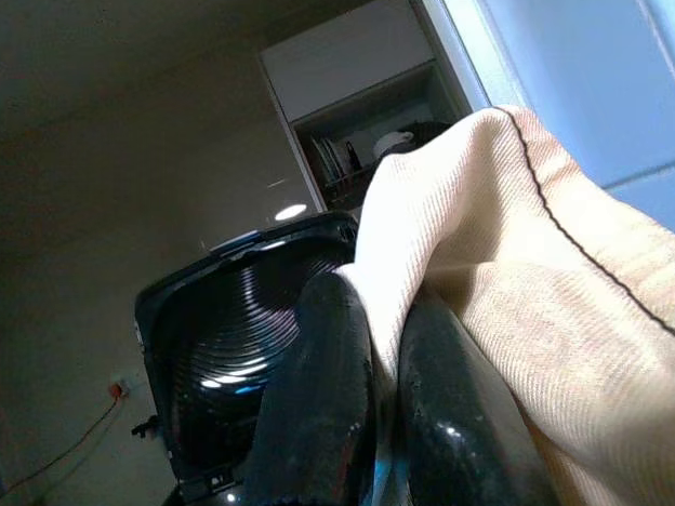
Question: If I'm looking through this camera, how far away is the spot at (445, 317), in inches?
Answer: Looks like 2.8 inches.

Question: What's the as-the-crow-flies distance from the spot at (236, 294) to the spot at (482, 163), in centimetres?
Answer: Estimated: 81.5 centimetres.

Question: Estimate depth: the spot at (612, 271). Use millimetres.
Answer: Approximately 82 millimetres.

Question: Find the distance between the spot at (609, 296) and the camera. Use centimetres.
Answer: 7.6 centimetres, roughly.

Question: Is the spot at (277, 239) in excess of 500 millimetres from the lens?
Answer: Yes.

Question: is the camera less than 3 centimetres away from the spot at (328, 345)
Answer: No.

